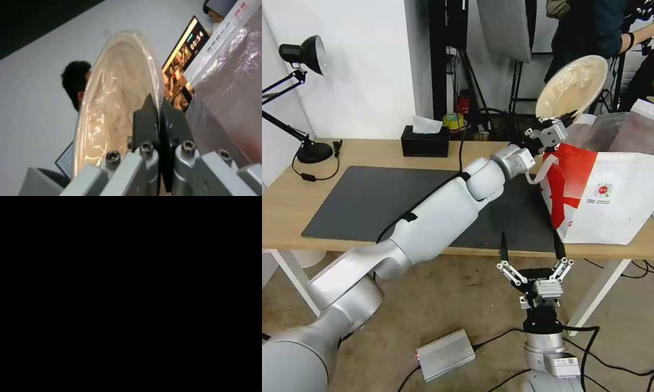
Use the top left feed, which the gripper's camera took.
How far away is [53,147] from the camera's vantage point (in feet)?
8.411

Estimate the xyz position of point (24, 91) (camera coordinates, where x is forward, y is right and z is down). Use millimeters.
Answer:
(2777, -1712, -79)

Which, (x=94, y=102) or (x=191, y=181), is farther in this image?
(x=94, y=102)

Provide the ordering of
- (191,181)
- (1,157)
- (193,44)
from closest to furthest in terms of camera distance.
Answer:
(191,181) → (193,44) → (1,157)

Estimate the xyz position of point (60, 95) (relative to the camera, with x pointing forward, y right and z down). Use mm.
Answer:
(2881, -1175, -30)

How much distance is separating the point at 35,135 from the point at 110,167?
288.4 centimetres

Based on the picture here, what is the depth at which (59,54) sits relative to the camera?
3171mm

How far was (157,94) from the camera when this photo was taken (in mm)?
134

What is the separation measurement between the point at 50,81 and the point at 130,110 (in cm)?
308.2

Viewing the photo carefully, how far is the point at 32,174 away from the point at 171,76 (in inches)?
48.67

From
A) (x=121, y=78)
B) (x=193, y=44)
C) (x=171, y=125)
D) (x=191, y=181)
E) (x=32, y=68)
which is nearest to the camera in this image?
(x=191, y=181)

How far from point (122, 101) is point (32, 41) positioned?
3.499m

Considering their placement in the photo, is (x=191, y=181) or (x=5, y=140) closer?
(x=191, y=181)

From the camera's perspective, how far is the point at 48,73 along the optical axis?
2.983 meters

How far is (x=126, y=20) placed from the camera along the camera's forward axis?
12.928 ft

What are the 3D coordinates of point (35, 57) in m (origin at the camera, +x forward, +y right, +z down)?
(3.038, -1.668, -0.522)

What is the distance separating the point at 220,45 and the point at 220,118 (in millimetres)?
111

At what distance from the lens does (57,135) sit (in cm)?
263.4

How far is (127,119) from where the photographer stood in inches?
7.71

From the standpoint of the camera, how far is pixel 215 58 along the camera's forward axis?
310 mm

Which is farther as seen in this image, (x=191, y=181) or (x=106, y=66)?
(x=106, y=66)

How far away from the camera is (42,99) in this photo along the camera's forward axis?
2.797m

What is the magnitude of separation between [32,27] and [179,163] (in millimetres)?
3571
